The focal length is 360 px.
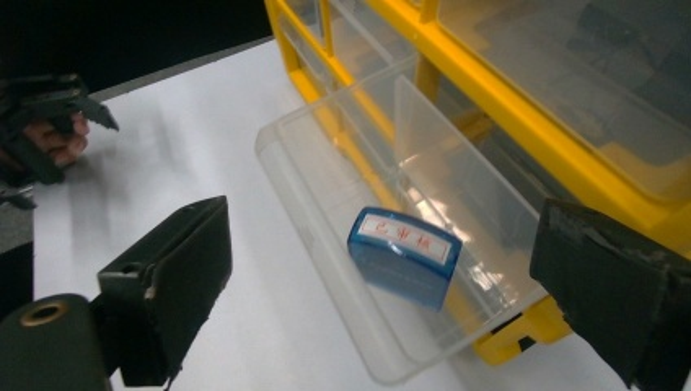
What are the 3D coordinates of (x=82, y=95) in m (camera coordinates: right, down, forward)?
(-0.248, -0.094, 0.332)

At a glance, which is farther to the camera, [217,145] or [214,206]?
[217,145]

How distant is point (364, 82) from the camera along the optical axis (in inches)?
6.64

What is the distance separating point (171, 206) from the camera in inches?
15.04

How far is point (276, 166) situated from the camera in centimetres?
14.9

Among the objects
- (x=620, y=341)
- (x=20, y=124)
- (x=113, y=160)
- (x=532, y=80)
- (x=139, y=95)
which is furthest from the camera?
(x=139, y=95)

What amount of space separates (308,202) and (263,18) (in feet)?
4.765

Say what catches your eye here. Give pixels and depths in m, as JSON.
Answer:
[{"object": "blue stamp", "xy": [403, 258], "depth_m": 0.145}]

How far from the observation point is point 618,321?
2.60 inches

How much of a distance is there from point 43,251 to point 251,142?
243 millimetres

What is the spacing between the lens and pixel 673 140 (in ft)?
0.314

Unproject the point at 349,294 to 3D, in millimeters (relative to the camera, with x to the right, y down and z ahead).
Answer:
(2, 33, 117)

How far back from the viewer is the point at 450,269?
14.3cm

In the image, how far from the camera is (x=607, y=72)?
0.104 metres

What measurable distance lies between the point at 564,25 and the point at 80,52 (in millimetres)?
1370

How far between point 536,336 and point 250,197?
0.957 ft

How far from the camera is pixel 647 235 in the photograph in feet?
0.343

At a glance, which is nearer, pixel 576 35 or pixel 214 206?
pixel 214 206
